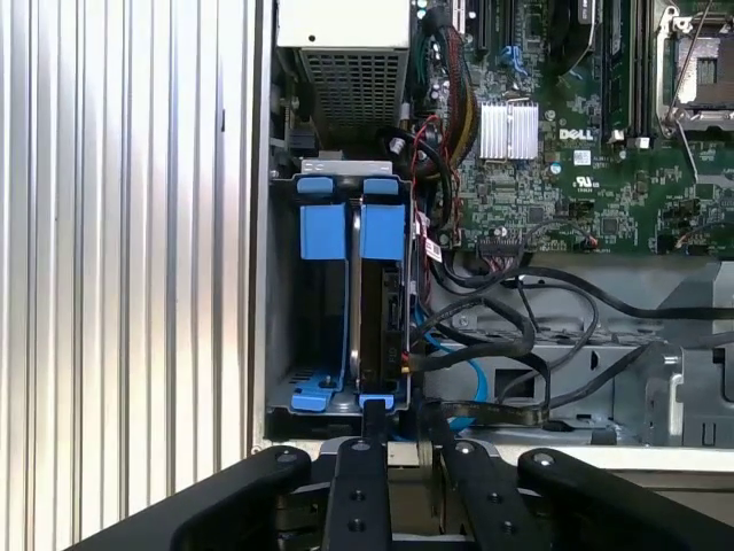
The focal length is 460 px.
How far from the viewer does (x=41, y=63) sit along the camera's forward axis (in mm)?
380

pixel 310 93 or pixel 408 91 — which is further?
pixel 408 91

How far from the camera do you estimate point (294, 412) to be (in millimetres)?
218

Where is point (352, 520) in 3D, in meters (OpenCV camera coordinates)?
(-0.002, 0.041, 0.077)

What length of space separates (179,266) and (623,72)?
0.38 meters

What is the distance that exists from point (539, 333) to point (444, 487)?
27.1cm

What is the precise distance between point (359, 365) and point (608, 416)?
165 mm

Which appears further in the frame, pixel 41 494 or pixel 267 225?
pixel 41 494

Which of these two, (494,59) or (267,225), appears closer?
(267,225)

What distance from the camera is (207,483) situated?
0.09 meters

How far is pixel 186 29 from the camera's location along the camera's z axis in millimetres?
382

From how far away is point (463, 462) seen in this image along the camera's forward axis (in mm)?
100

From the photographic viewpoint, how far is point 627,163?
356mm

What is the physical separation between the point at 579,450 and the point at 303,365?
17.1 cm

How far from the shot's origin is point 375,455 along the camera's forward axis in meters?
0.10

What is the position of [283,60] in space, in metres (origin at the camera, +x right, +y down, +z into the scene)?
(-0.041, -0.109, 0.223)

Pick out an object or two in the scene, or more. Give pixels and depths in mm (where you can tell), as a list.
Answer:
- disk (384, 299): 225 mm
- blue cable (481, 388)

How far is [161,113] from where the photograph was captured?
380 mm
